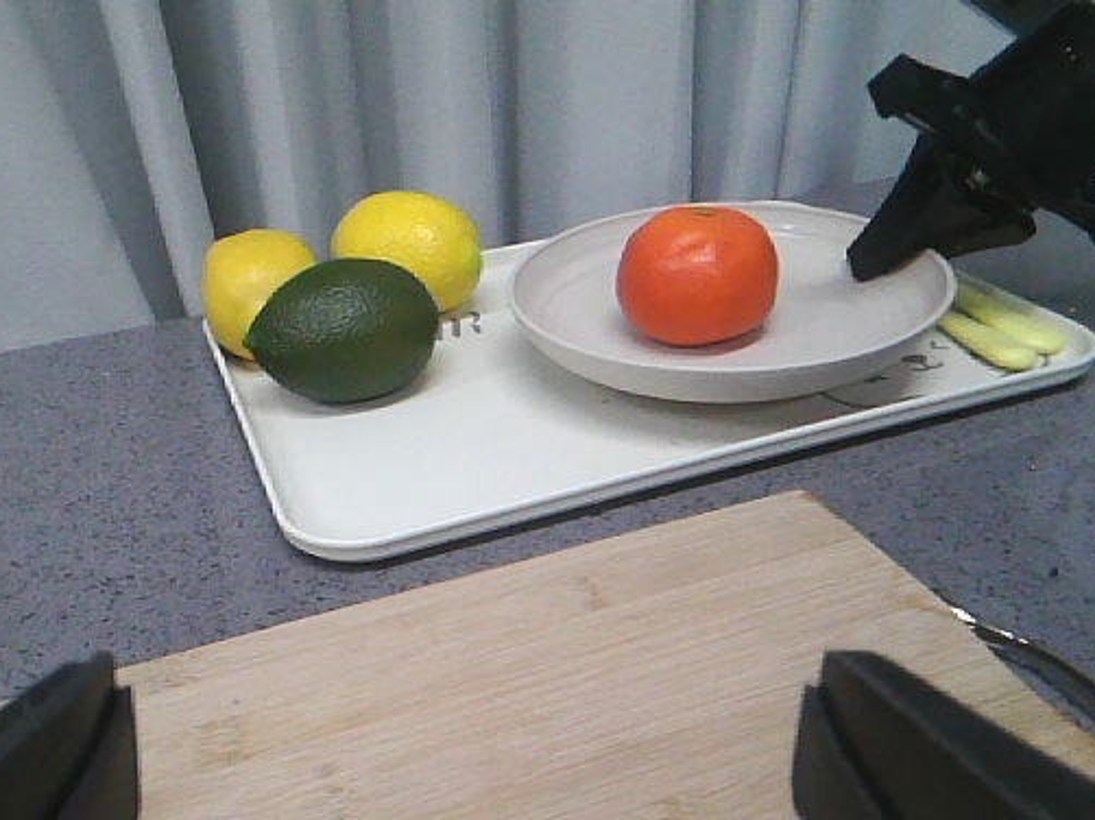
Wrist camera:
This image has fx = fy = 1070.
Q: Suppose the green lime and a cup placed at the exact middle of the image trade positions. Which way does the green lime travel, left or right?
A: right
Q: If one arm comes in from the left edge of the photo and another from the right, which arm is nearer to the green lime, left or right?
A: left
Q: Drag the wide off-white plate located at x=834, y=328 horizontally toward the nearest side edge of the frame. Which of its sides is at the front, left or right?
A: right
